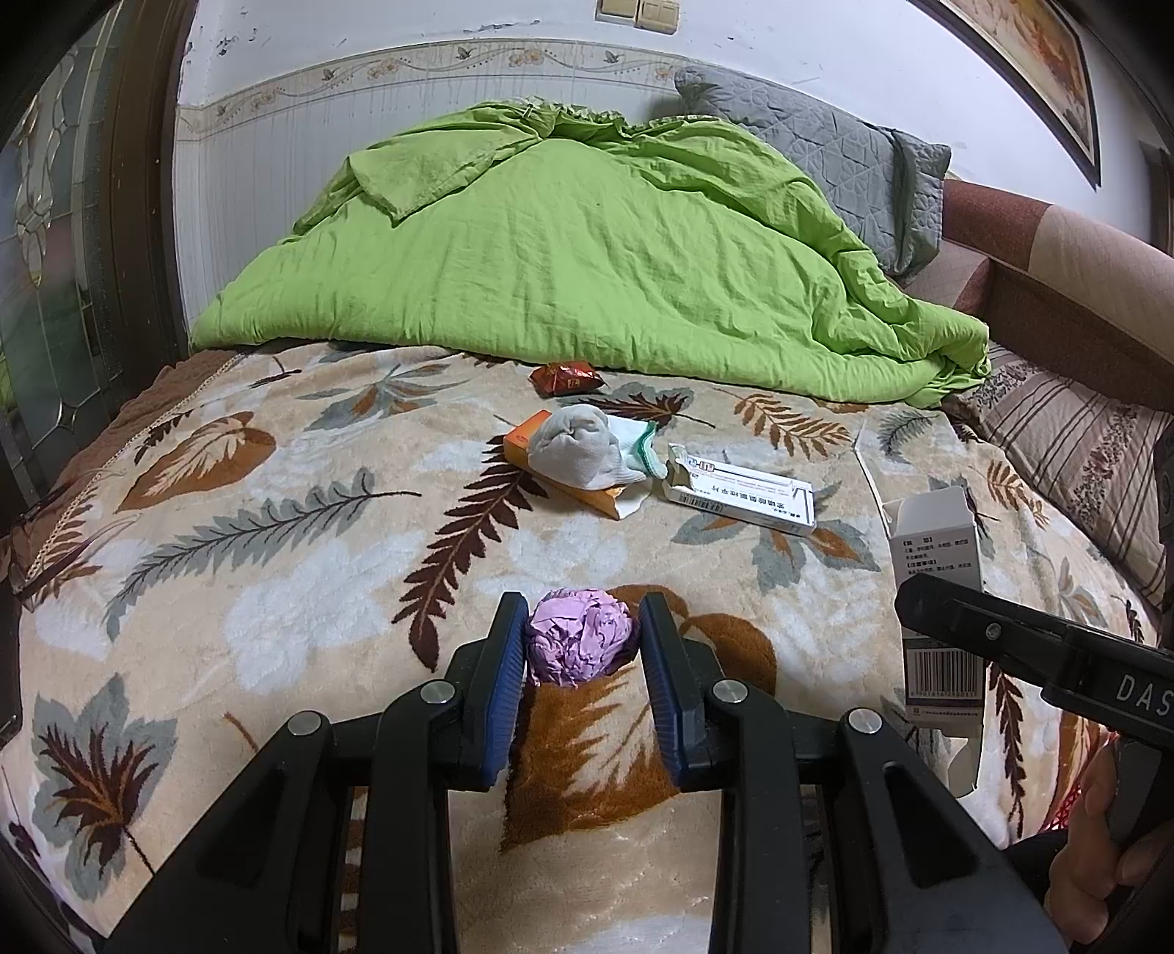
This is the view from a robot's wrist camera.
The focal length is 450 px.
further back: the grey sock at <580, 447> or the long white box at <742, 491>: The long white box.
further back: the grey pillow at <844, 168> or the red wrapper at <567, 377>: The grey pillow.
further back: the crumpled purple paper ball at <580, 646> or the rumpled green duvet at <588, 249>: The rumpled green duvet.
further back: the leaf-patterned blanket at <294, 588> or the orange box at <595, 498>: The orange box.
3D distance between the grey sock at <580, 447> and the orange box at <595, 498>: 0.054 meters.
